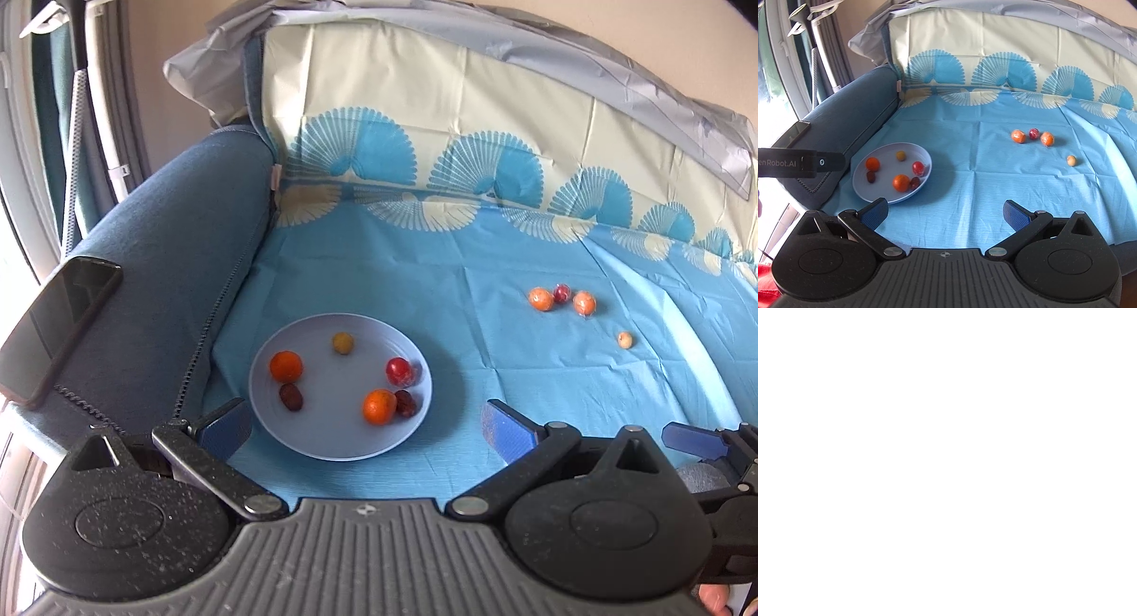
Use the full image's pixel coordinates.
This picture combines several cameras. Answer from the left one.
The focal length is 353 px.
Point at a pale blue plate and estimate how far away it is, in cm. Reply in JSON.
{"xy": [303, 440], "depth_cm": 32.8}
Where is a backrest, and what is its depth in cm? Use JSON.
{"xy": [474, 119], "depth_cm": 61.7}
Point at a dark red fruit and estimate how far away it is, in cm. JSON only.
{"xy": [562, 293], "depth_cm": 51.8}
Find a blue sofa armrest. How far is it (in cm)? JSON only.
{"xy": [165, 266], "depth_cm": 32.7}
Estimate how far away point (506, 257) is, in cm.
60.7
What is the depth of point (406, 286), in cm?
53.5
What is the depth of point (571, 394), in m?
0.40
